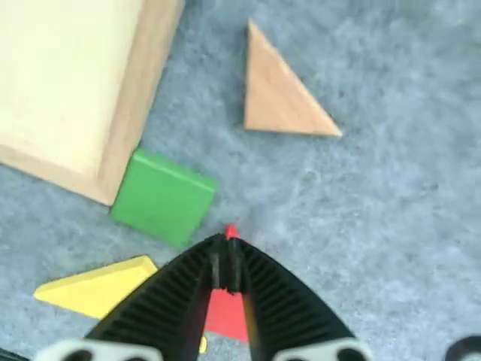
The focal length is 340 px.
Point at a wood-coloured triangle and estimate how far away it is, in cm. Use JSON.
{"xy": [277, 93], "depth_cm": 11.1}
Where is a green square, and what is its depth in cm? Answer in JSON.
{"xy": [164, 197], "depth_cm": 13.6}
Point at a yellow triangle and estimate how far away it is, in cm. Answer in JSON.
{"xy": [96, 286], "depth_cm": 16.8}
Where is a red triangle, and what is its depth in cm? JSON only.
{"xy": [226, 311], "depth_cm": 17.5}
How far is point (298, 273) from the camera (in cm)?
16.5
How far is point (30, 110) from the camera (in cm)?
12.7
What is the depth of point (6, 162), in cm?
13.3
